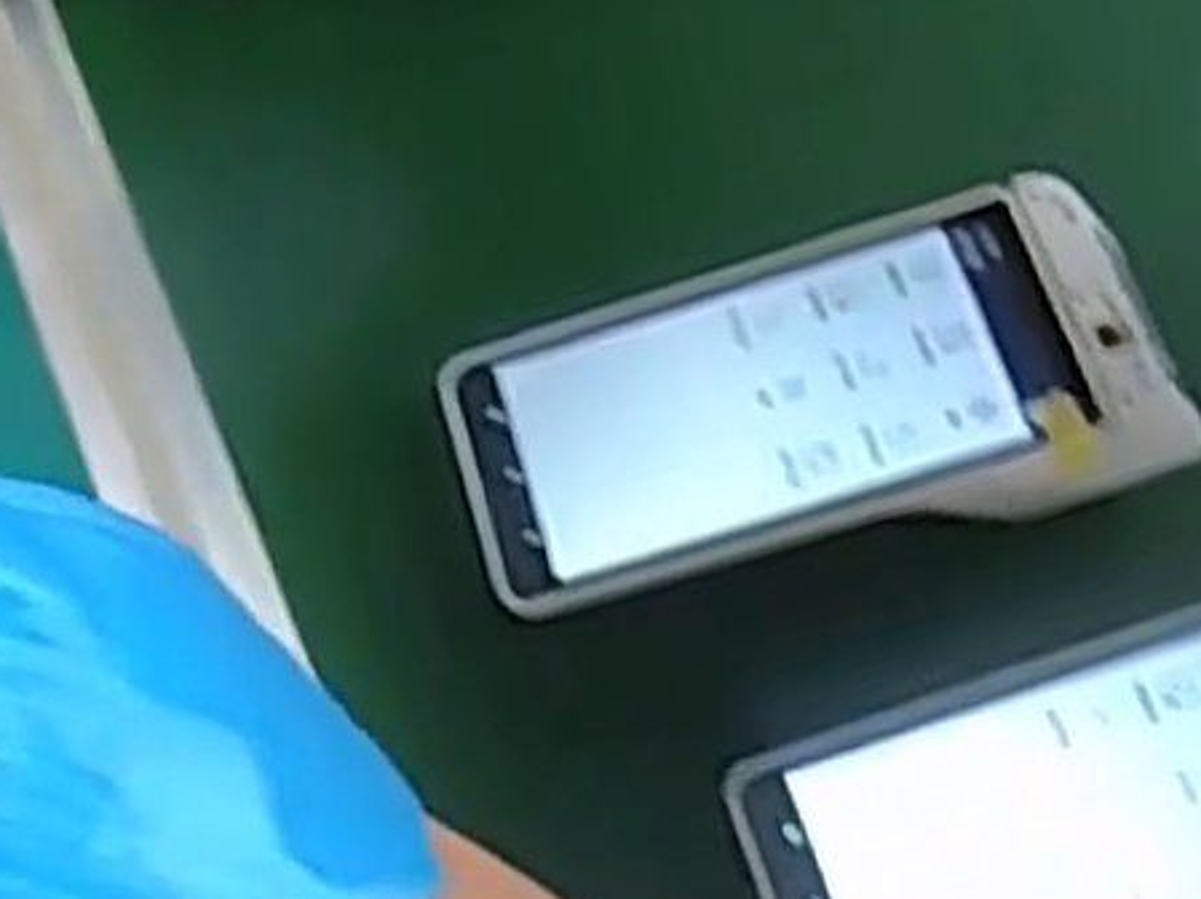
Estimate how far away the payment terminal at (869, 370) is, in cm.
54.9
